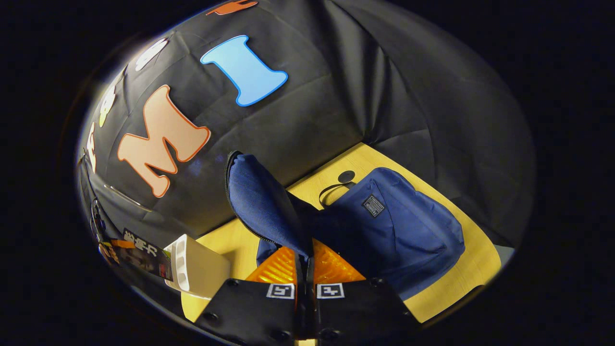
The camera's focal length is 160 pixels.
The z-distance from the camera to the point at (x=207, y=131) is 36cm.
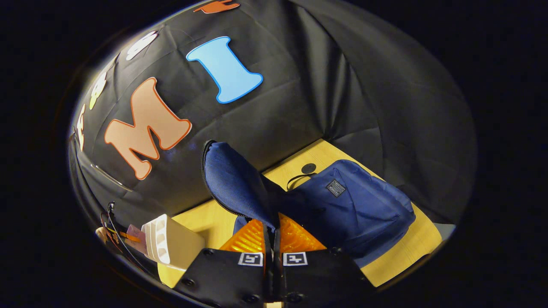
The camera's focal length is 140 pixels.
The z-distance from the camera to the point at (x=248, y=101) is 40cm.
